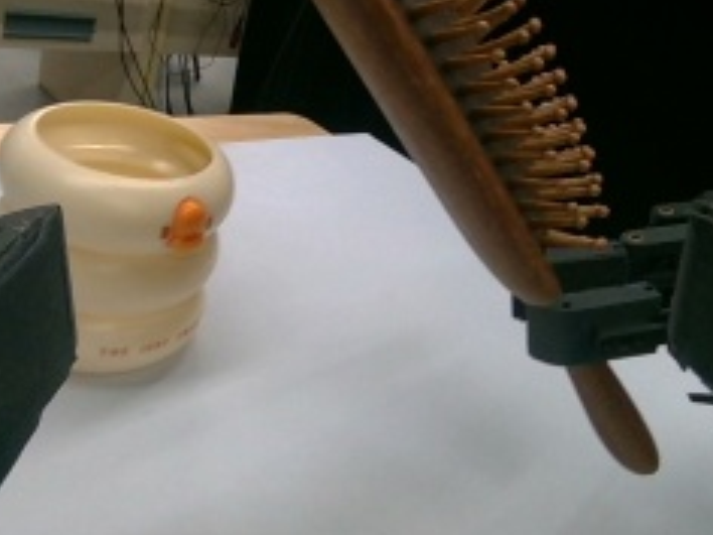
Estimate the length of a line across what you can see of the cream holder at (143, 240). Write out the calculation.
Actual size ≈ 12.4 cm
Edge pixels: (114, 104), (114, 370)
Size in the image = 370 - 104 = 266 px
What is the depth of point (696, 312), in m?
0.090
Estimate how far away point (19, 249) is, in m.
0.081
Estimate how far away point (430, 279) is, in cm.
46.0
